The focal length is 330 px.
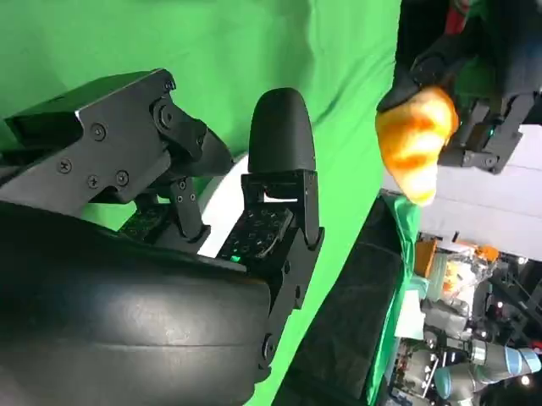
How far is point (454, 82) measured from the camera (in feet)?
0.833

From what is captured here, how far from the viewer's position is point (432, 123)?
0.244 m

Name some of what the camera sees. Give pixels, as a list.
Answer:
- held loaf (413, 139)
